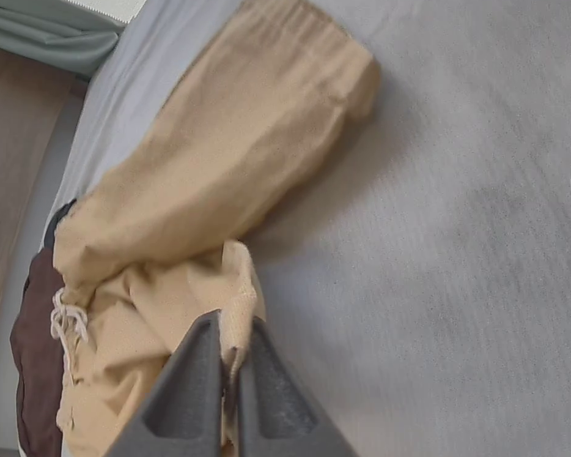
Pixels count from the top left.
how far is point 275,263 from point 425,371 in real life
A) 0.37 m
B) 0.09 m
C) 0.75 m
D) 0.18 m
B) 0.09 m
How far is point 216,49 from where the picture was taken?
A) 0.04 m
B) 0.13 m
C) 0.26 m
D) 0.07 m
C) 0.26 m
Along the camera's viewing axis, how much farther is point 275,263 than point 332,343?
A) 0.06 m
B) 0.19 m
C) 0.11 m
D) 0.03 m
D) 0.03 m
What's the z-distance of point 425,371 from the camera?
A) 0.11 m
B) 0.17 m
A) 0.11 m
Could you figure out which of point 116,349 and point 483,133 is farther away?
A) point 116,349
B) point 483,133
A) point 116,349
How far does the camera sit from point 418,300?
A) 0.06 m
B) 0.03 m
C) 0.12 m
C) 0.12 m
